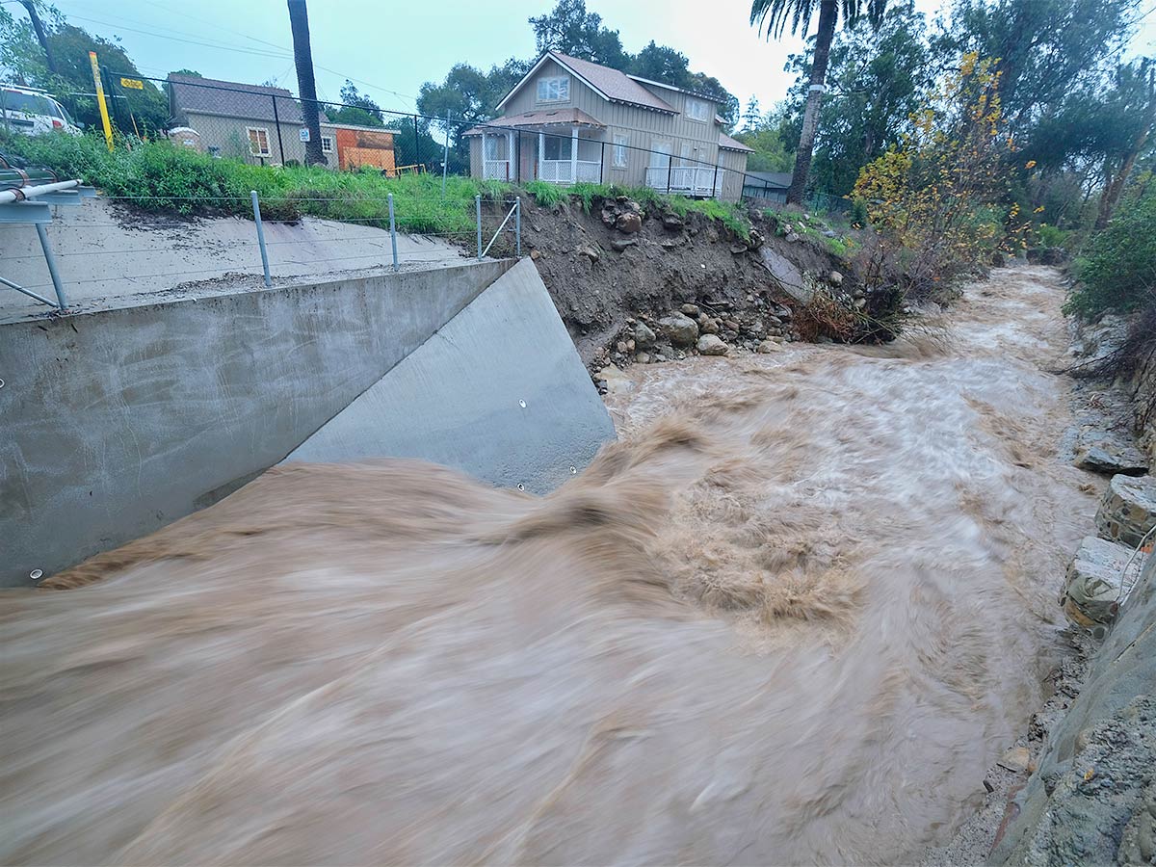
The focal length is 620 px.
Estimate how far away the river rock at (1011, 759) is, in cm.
353.0
